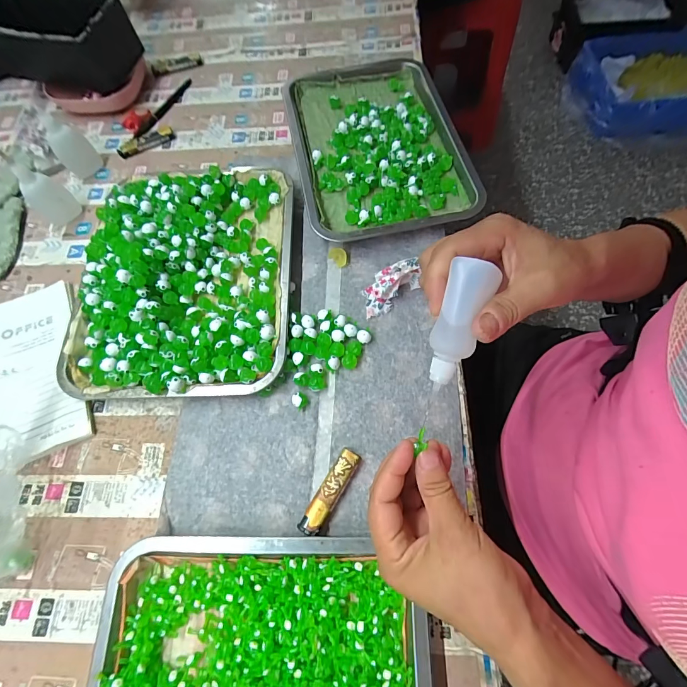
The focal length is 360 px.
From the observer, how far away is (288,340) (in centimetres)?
38.1

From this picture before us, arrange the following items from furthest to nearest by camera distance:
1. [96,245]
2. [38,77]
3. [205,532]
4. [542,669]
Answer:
[38,77] > [96,245] > [205,532] > [542,669]

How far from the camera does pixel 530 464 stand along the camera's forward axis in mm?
365

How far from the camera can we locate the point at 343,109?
478mm

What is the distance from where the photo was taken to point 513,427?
1.306 feet

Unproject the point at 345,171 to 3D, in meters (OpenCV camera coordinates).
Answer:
(0.002, -0.218, 0.452)

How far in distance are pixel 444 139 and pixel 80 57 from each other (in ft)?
1.615

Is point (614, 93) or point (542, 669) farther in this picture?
point (614, 93)

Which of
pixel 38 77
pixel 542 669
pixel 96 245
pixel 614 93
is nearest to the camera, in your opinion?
pixel 542 669

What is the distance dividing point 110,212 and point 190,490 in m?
0.329

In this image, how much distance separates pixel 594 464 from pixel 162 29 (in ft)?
2.781

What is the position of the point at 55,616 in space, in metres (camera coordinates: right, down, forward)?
(-0.249, 0.236, 0.306)

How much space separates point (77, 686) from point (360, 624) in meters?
0.237

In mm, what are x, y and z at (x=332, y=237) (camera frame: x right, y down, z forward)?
(-13, -120, 405)

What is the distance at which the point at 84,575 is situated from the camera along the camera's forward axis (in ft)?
1.043

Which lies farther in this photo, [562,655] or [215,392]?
[215,392]

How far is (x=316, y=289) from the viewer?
0.412 m

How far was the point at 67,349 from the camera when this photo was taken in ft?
1.238

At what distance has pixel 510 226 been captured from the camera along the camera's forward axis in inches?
9.18

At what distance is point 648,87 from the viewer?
116.2 cm

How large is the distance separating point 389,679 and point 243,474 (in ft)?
0.642

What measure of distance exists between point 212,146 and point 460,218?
0.358 meters

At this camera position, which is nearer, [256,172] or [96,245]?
[96,245]
